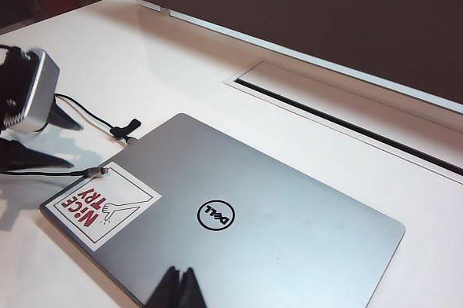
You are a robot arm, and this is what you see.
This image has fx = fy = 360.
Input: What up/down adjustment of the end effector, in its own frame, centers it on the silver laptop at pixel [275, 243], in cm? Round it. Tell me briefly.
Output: The gripper should go 19 centimetres down.
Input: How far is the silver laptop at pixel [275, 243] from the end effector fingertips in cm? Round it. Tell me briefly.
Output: The gap is 28 centimetres.
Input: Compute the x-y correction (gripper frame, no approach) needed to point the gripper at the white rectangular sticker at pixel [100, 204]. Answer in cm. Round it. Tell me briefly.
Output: It's 12 centimetres left and 18 centimetres down.
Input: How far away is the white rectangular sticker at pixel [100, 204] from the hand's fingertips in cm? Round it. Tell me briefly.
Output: I estimate 32 centimetres.
